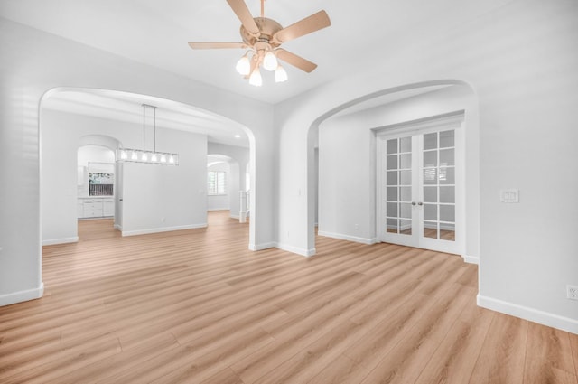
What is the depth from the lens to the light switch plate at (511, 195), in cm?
231.6
